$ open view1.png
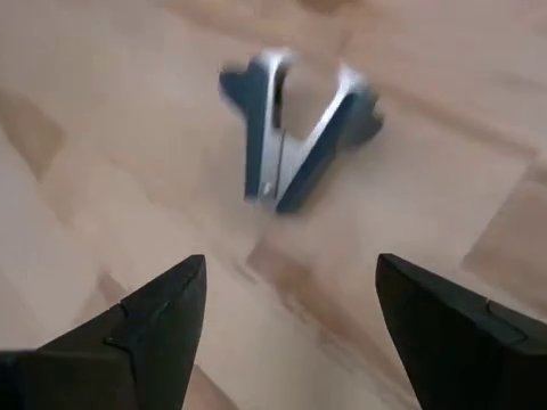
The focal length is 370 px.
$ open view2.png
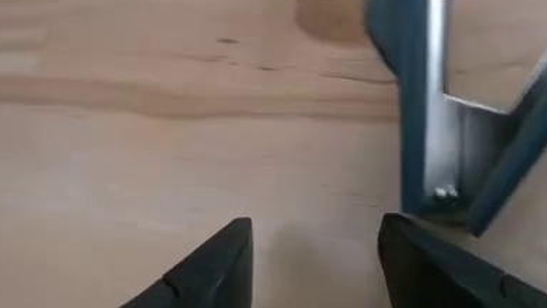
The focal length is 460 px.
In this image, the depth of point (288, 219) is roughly 12.2 centimetres.
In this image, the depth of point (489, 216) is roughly 8.9 centimetres.
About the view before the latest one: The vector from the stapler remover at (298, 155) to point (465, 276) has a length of 7.1 centimetres.
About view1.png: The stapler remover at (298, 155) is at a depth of 13.6 centimetres.
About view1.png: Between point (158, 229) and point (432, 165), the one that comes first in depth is point (432, 165).
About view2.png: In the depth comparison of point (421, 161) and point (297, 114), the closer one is point (421, 161).
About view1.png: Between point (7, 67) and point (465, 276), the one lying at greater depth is point (7, 67).
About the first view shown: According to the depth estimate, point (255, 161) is 14.2 centimetres from the camera.
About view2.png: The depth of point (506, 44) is 11.1 centimetres.
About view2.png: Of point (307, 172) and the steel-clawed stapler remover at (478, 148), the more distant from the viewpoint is point (307, 172).
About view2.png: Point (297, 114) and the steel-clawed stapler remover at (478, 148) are 5.1 centimetres apart.
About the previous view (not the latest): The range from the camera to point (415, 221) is 13.6 centimetres.
